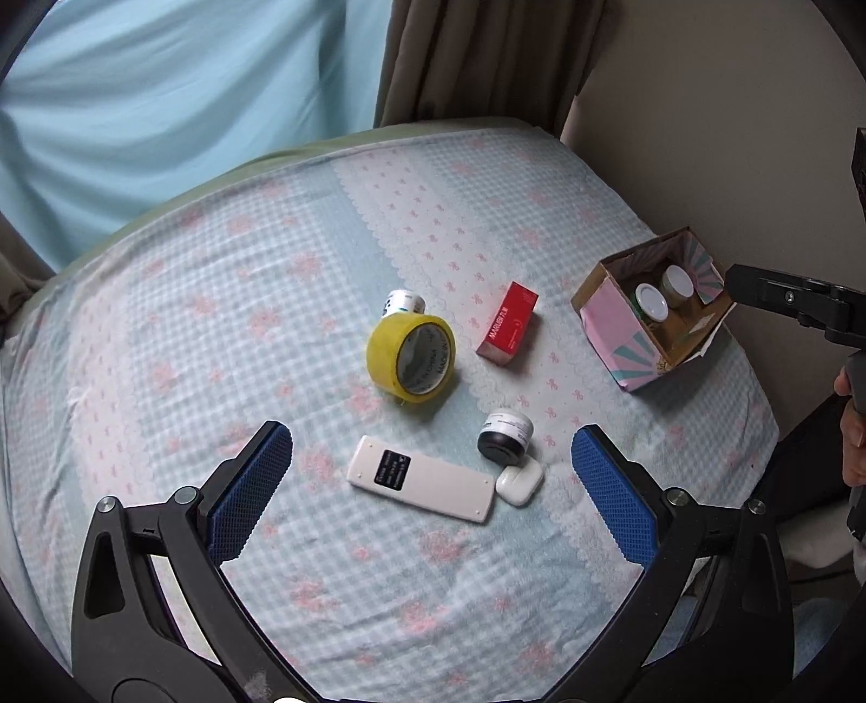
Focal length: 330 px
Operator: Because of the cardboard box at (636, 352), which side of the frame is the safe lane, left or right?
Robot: Left
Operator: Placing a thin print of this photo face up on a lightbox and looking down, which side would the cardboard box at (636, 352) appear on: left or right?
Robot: Right
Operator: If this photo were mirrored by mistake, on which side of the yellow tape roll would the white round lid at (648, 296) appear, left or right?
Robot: Left
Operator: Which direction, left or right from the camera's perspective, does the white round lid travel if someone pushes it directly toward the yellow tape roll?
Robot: Left
